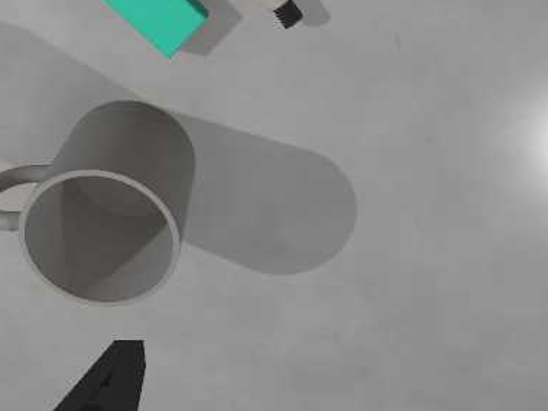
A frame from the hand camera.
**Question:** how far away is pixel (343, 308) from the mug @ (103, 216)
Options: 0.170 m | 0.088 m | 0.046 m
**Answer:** 0.170 m

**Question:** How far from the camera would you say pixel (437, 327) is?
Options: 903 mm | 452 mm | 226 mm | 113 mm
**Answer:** 452 mm

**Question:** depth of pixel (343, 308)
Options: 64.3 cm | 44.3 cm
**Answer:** 44.3 cm

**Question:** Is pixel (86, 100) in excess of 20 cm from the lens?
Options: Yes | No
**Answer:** Yes

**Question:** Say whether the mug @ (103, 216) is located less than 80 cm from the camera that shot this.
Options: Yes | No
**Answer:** Yes

